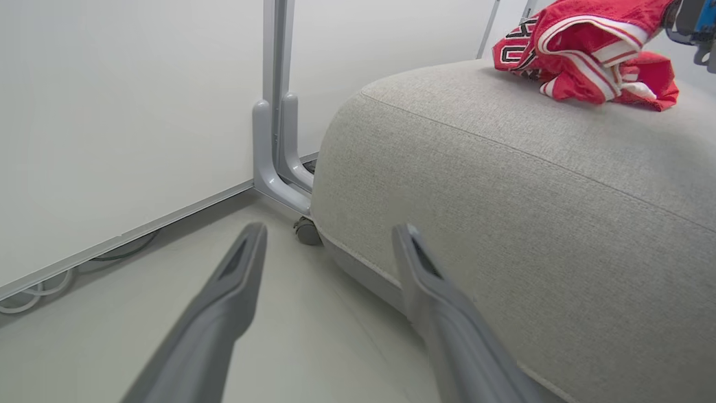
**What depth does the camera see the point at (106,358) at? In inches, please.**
16.4

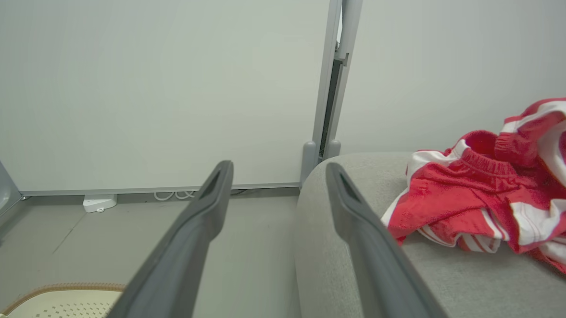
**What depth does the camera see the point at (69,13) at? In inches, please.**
18.9

